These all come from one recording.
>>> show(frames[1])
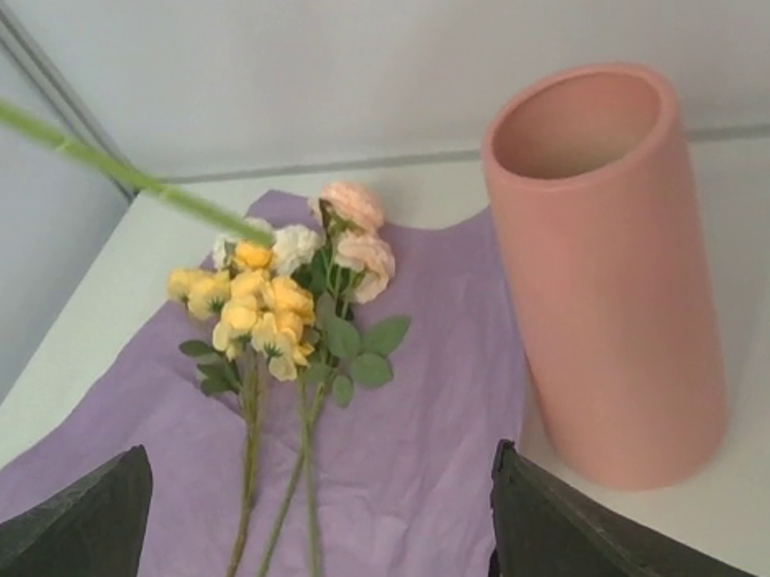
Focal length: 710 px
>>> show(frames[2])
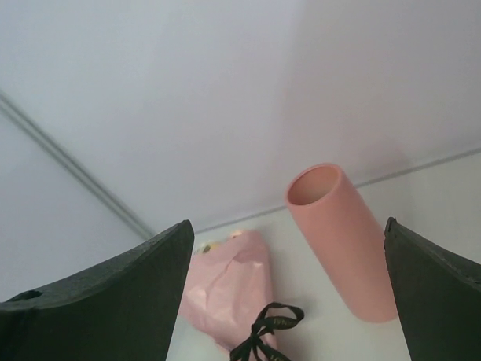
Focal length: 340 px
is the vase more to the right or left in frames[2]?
right
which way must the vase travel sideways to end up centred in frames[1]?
left
